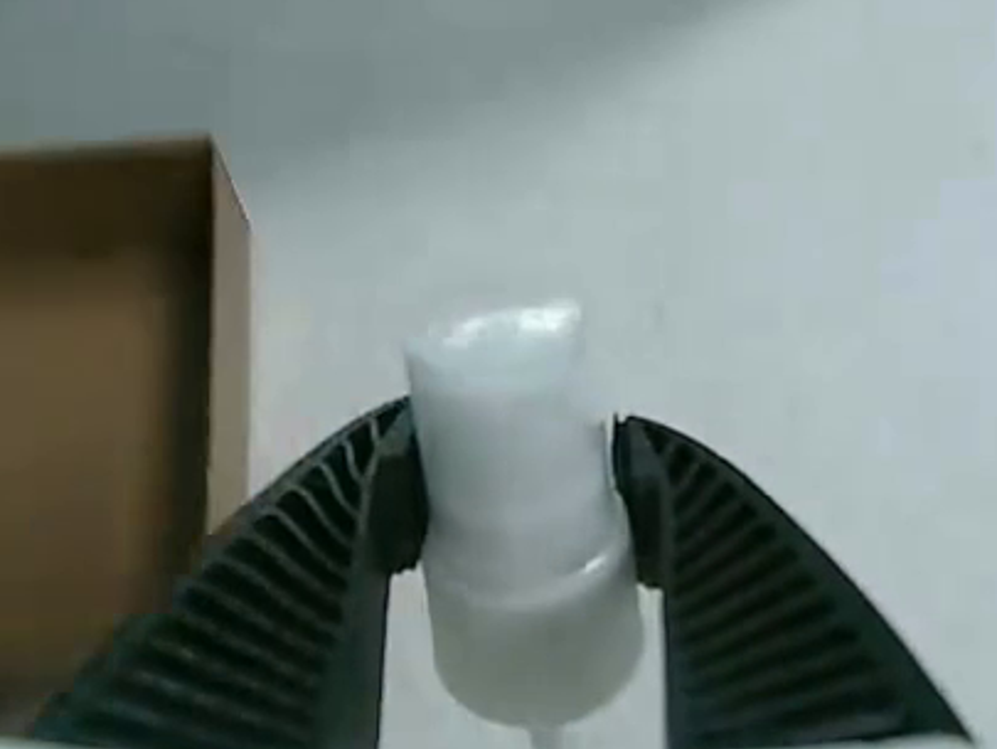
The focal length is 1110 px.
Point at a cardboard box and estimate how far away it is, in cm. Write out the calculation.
Pixel: (72, 395)
Edge pixels: (3, 158), (3, 696)
Size in the image = 696 - 158 = 538 px
Physical size ~ 15.6 cm
Depth = focal length * physical size / size in the image = 1110 * 15.6 / 538 = 32.2 cm
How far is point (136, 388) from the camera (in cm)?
34.9
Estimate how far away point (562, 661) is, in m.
0.136
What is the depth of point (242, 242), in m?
0.363
